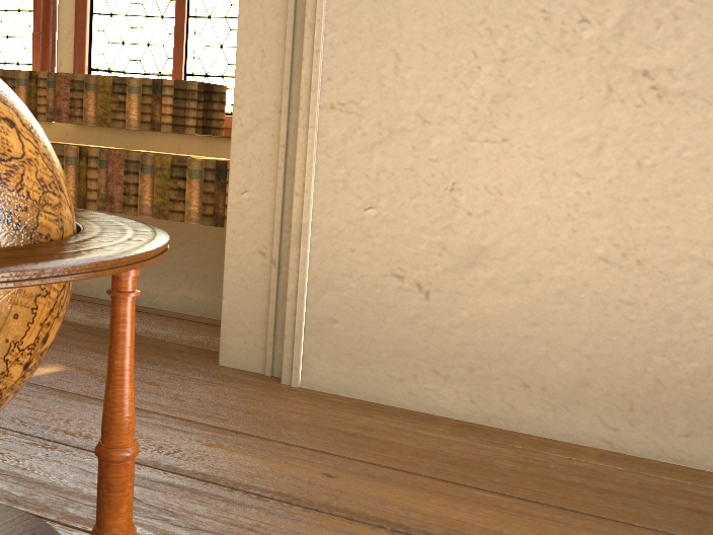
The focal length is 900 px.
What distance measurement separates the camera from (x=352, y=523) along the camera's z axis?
2.87 m

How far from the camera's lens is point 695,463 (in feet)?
11.7

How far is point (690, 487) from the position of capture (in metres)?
3.36

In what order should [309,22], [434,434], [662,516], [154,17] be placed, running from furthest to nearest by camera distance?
[154,17] → [309,22] → [434,434] → [662,516]

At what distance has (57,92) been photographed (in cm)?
528

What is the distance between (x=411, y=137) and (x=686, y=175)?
1.18 metres

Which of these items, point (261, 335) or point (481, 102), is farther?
point (261, 335)

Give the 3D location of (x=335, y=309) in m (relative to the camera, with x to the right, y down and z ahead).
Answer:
(-0.10, 0.20, 4.22)

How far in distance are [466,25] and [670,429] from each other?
6.20 ft

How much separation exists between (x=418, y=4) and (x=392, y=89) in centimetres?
38

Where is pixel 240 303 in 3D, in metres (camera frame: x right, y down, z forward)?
(-0.58, 0.18, 4.56)

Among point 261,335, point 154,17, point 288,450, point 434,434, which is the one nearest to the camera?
point 288,450

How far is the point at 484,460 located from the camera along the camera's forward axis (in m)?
3.51

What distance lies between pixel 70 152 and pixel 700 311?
3.59 metres

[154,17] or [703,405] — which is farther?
[154,17]

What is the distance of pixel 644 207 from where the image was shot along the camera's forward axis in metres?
3.57

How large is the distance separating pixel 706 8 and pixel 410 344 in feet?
6.13

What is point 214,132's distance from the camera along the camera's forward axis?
5.17 m

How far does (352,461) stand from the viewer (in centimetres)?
341

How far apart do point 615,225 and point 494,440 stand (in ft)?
3.37

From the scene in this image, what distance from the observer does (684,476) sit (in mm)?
3475

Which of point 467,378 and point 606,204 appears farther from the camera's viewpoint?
point 467,378

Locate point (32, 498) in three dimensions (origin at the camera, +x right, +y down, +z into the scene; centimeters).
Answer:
(-102, 73, 291)
